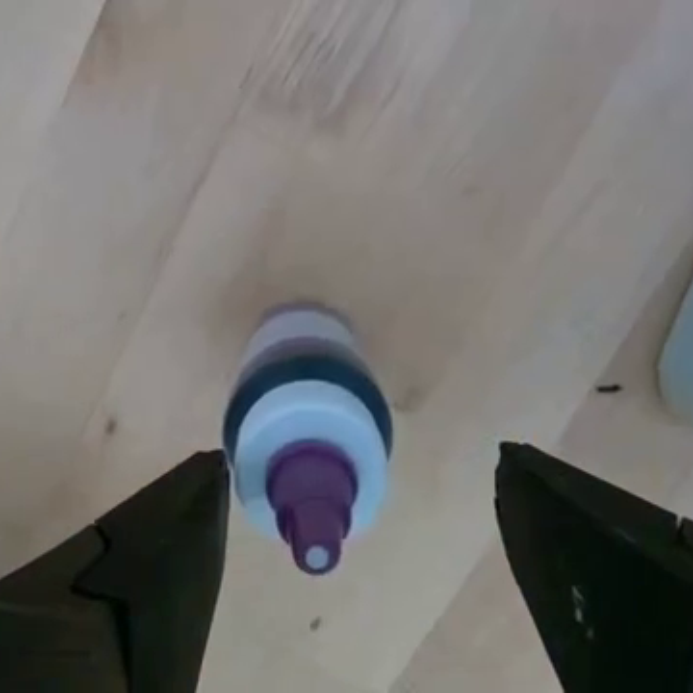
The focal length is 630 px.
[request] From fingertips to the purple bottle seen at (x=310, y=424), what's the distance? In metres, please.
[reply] 0.018 m
